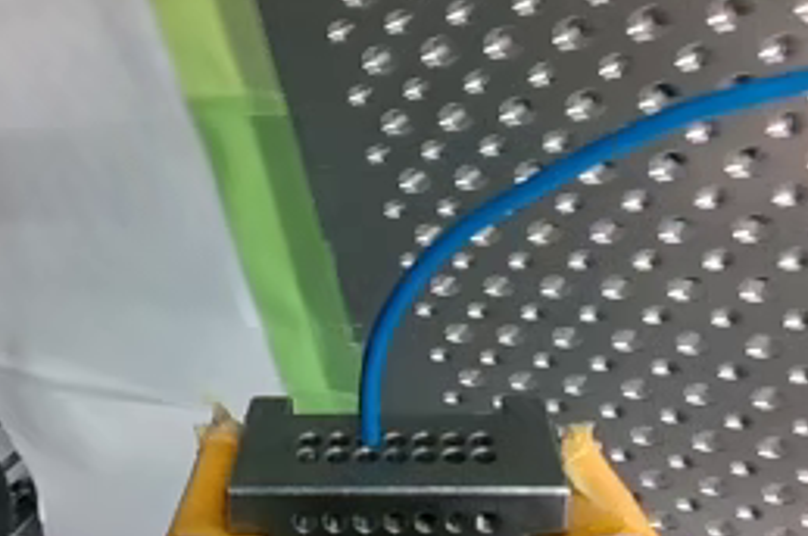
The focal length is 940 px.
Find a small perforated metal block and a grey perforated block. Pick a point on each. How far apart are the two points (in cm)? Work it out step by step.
Small perforated metal block: at (460, 490), depth ~ 11.1 cm
Grey perforated block: at (753, 303), depth ~ 27.3 cm
Offset across the image ~ 10.2 cm
Depth offset = 27.3 - 11.1 = 16.2 cm
Distance = sqrt(offset across the image**2 + depth offset**2) = sqrt(10.2**2 + 16.2**2) = 19.1 cm
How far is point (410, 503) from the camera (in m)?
0.11
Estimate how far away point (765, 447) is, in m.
0.30
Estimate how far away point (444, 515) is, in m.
0.11
